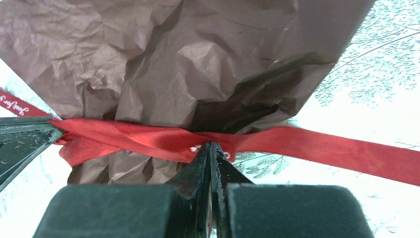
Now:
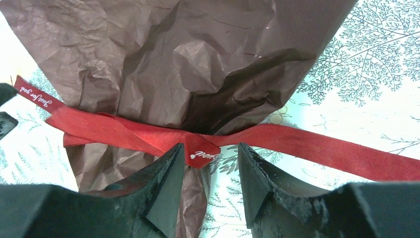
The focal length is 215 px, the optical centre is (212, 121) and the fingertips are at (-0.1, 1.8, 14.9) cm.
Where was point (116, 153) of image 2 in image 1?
[111, 169]
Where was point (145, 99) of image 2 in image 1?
[145, 107]
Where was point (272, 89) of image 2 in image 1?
[286, 95]
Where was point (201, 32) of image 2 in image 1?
[210, 33]
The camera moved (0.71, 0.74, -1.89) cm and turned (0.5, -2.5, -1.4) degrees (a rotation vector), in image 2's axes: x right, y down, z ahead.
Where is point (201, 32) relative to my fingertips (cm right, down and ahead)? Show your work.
Match in image 1: (210, 33)
Lens distortion: too large to triangulate
Estimated depth ~ 14.4 cm
Right of the camera = (x - centre x) * depth / focal length = (201 - 212) * 14.4 / 215 = -0.7 cm
Down from the camera = (y - centre y) * depth / focal length = (32 - 121) * 14.4 / 215 = -6.0 cm
Offset = (right, down, depth) - fingertips = (-0.7, -6.0, 14.4) - (-0.1, 1.8, 14.9) = (-0.6, -7.8, -0.5) cm
Between the fingers? no
